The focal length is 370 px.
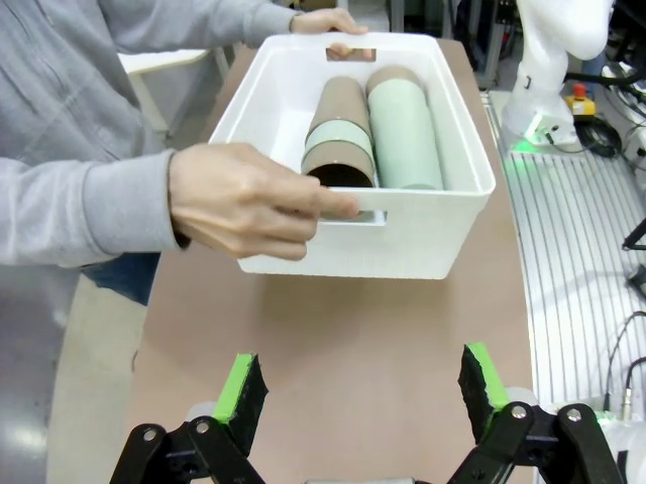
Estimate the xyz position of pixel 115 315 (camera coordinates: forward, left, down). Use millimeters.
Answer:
(1557, 1005, 322)

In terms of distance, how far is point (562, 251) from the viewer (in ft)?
2.19

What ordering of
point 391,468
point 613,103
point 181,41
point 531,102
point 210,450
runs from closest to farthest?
point 210,450 < point 391,468 < point 181,41 < point 531,102 < point 613,103

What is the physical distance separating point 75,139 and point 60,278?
1.76 metres

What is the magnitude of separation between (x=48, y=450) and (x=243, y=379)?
199.1cm

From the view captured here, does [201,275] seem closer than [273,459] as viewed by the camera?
No

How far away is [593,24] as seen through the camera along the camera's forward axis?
0.45 metres

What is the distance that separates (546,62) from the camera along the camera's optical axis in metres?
0.63

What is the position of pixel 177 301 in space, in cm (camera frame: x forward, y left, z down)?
(55.5, 23.6, 8.6)

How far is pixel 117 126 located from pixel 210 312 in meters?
0.34

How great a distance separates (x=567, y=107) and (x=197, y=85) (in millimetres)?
2318

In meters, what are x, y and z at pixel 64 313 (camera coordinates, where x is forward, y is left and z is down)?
(1.596, 1.388, 0.345)

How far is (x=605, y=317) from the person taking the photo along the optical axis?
1.917 ft

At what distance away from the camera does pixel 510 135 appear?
82.6 cm

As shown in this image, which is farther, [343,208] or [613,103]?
[613,103]

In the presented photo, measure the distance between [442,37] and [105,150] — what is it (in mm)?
2262

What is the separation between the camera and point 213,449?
82mm

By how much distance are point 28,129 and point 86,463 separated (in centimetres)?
160.7

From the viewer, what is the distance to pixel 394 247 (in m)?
0.35

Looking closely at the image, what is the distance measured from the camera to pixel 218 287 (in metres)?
0.56

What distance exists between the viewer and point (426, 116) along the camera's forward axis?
1.408 feet

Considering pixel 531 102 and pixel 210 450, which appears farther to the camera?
pixel 531 102

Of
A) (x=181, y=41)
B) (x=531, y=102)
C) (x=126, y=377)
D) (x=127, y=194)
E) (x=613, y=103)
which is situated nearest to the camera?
(x=127, y=194)
